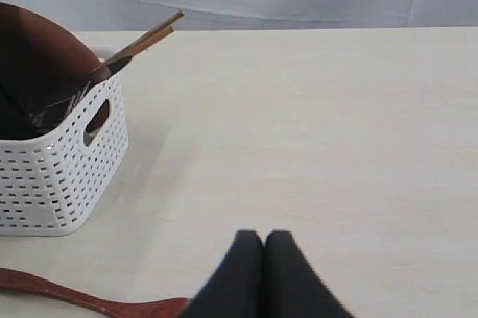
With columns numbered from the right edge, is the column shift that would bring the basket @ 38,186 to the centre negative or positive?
negative

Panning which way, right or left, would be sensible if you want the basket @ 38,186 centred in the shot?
left

